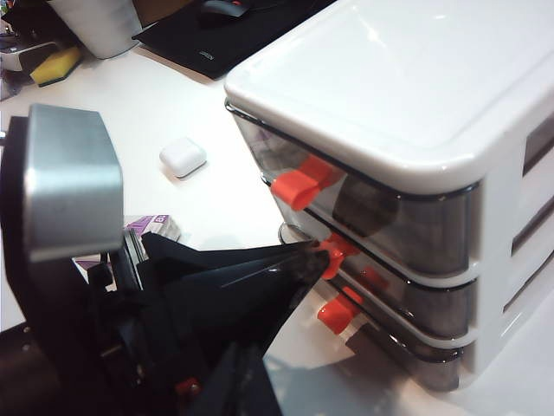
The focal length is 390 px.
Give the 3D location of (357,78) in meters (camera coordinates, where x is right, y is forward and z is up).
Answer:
(0.029, 0.153, 0.050)

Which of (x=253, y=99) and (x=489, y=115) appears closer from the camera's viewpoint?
(x=489, y=115)

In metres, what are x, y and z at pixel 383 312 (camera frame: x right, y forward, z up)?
(0.050, 0.196, -0.052)

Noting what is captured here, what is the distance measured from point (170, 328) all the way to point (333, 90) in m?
0.106

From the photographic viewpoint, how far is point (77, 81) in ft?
2.601

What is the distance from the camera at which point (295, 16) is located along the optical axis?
622 mm

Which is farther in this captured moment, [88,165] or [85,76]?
[85,76]

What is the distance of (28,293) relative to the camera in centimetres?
10.8

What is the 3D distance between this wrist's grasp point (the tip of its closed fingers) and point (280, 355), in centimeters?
17.0

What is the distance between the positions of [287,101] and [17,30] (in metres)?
1.035

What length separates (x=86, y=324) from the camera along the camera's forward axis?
135 mm

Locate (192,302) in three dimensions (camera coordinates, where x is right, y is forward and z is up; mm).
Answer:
(-34, 152, -37)

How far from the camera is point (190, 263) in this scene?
177mm

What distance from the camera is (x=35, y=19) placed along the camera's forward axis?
88.3 centimetres

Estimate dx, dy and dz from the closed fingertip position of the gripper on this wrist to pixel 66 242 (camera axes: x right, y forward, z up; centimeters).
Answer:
(-4.6, 0.5, 2.8)

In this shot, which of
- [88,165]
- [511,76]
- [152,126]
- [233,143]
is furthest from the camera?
[152,126]

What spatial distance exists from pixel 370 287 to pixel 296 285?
42 millimetres

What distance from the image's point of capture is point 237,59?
0.591m

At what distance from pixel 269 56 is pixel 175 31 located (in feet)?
2.079

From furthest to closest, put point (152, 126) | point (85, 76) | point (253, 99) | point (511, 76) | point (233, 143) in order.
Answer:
point (85, 76) > point (152, 126) > point (233, 143) > point (253, 99) > point (511, 76)

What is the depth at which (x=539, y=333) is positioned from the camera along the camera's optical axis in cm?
21.8

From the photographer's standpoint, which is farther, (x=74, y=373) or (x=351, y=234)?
(x=351, y=234)

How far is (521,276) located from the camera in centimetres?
18.1

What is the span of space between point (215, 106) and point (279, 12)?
0.748 ft

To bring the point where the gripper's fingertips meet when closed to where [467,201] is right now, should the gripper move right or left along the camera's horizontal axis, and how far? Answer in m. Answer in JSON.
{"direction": "right", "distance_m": 0.063}

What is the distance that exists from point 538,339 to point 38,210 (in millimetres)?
244

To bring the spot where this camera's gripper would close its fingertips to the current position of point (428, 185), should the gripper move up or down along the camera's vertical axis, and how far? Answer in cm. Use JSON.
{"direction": "up", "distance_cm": 4.3}
